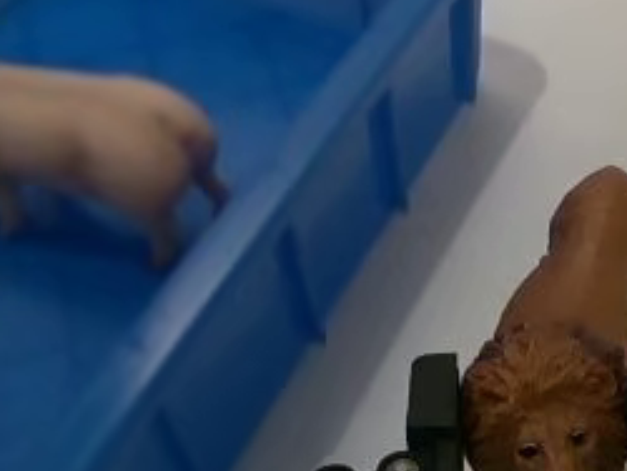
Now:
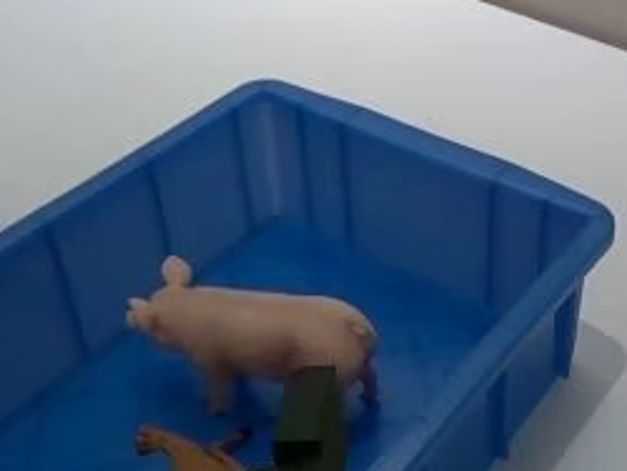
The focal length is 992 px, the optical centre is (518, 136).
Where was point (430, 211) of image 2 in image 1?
out of view
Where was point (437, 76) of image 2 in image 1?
out of view
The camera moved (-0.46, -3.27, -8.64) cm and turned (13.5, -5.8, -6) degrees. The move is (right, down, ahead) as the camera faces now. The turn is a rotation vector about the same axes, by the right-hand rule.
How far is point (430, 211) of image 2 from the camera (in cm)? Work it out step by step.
In image 1: out of view, so can't triangulate
Depth by eye ≈ 40.7 cm
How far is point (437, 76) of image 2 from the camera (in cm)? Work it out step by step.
In image 1: out of view, so can't triangulate
Depth by eye ≈ 58.0 cm
